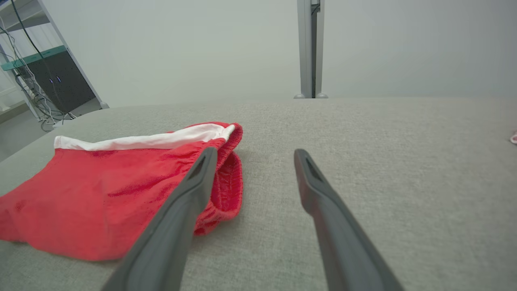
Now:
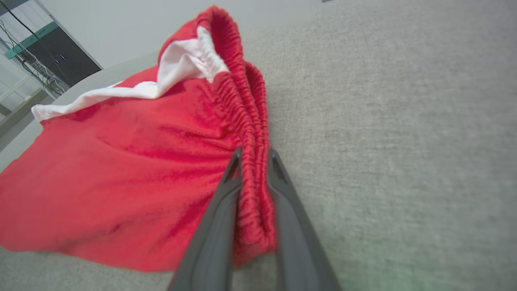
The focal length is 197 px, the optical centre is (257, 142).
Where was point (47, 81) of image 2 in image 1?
[34, 98]
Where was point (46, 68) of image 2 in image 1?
[38, 86]
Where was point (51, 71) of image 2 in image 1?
[42, 89]
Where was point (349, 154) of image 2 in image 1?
[292, 215]
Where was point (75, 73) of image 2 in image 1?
[67, 96]
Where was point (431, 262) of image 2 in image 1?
[321, 275]
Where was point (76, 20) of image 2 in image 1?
[90, 56]
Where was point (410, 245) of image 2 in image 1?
[313, 266]
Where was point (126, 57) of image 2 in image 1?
[127, 95]
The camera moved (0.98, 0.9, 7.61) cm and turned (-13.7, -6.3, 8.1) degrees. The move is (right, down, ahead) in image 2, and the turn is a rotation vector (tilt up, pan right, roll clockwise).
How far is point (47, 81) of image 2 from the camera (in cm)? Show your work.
Match in image 1: (34, 98)
Lens distortion: too large to triangulate
Depth ~ 136.9 cm
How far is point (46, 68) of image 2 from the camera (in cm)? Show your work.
Match in image 1: (38, 86)
Lens distortion: too large to triangulate
Depth ~ 129.4 cm
